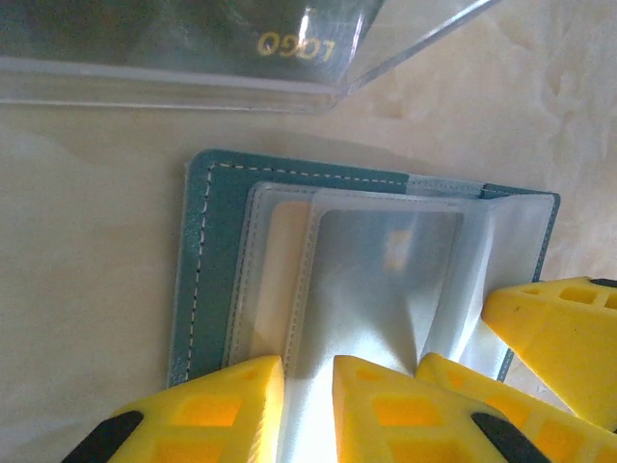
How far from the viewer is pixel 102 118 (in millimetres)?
65

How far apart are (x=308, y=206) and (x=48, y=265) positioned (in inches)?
1.97

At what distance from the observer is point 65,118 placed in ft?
0.202

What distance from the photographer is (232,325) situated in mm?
83

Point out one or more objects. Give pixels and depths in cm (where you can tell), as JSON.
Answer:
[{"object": "clear plastic case", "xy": [193, 82]}, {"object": "tan card", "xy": [281, 242], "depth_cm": 8.2}]

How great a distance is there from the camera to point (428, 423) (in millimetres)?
69

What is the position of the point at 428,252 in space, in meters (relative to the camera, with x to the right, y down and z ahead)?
(0.037, 0.005, 0.110)

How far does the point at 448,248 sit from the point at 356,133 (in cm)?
4.7

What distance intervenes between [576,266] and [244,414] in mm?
218

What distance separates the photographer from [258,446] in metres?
0.062

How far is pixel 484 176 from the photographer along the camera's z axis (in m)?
0.134

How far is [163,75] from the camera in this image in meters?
0.066

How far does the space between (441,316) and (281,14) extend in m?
0.101

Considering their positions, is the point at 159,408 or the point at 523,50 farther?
the point at 523,50

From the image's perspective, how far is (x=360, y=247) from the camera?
9.4 centimetres

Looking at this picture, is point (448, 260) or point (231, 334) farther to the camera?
point (448, 260)

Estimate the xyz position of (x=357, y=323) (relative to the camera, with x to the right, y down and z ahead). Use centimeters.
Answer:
(1.5, 2.4, 10.2)
